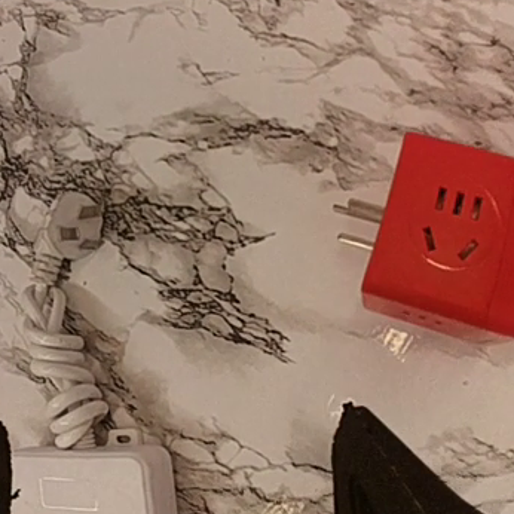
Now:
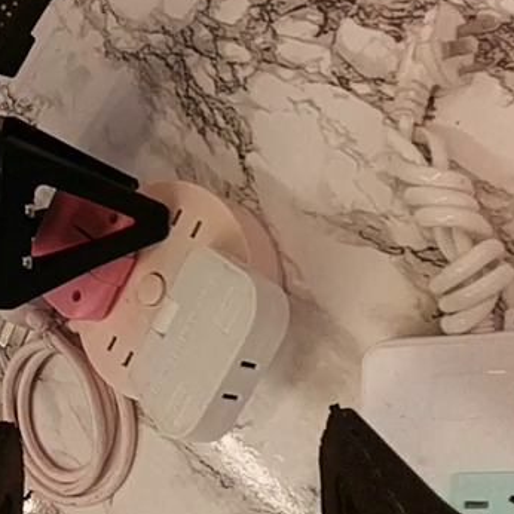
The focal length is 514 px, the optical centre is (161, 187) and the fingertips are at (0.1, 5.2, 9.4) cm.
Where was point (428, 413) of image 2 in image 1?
[42, 502]
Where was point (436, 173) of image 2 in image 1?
[45, 335]
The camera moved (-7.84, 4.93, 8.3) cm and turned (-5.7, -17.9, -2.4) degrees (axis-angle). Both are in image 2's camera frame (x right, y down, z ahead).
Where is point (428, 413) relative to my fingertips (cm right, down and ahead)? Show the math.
In image 1: (42, 502)
Lens distortion: too large to triangulate
Estimated depth ≈ 13.6 cm
Right of the camera ≈ 8.4 cm
Down from the camera ≈ 7.1 cm
Offset = (right, down, depth) − fingertips = (8.4, 7.1, 13.6) − (0.1, 5.2, 9.4) = (8.3, 1.9, 4.2) cm
Between the fingers? no
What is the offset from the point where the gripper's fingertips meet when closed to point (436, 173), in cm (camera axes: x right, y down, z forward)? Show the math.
In image 1: (45, 335)
Lens distortion: too large to triangulate
Estimated depth ≈ 15.8 cm
Right of the camera ≈ 9.4 cm
Down from the camera ≈ -0.5 cm
Offset = (right, down, depth) − fingertips = (9.4, -0.5, 15.8) − (0.1, 5.2, 9.4) = (9.3, -5.7, 6.4) cm
Between the fingers? no
